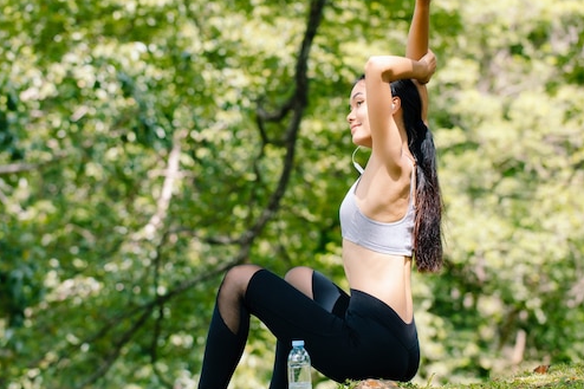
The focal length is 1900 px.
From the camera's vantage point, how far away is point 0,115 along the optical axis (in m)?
15.5

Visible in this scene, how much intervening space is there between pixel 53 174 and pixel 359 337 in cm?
1747

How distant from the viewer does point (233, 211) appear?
21.7 m

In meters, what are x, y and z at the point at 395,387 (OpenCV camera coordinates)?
(0.36, 0.67, 6.64)

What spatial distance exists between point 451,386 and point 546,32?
24.6m

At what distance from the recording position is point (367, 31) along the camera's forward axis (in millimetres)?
19594

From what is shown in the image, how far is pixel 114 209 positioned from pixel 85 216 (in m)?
0.42

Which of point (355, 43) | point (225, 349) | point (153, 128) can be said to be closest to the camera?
point (225, 349)

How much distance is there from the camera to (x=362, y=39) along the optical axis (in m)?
26.2

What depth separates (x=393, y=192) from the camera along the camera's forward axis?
22.3 ft

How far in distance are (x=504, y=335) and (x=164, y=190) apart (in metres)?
9.20

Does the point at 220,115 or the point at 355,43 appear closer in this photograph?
the point at 220,115

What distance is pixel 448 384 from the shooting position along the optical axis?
24.1 feet

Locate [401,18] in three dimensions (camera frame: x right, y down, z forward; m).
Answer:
(1.08, -1.73, 18.69)

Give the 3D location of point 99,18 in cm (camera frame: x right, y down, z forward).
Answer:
(-182, -167, 1795)

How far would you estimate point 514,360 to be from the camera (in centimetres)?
3132

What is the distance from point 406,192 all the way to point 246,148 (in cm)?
1593

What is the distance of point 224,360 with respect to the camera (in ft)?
21.7

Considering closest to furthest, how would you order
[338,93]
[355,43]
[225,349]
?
[225,349] → [338,93] → [355,43]

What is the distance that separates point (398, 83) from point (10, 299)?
44.0 feet

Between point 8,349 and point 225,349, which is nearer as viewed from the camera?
point 225,349

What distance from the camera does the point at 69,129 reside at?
18.2m

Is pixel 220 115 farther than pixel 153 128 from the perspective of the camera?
Yes
